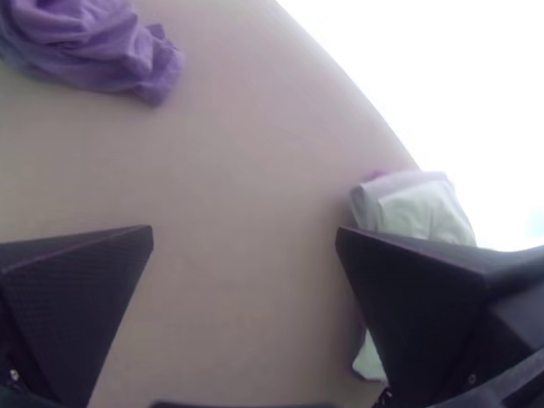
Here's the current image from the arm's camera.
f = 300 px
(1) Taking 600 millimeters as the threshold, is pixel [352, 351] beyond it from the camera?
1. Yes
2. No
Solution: 2
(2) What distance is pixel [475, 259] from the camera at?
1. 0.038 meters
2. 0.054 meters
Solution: 2
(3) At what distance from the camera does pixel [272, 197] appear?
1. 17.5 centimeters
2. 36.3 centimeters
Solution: 2
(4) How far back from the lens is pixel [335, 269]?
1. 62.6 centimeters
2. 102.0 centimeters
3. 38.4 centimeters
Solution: 3
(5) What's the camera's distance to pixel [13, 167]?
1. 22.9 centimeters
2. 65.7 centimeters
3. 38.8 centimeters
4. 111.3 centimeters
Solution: 1
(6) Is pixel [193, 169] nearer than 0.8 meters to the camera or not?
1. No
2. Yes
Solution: 2
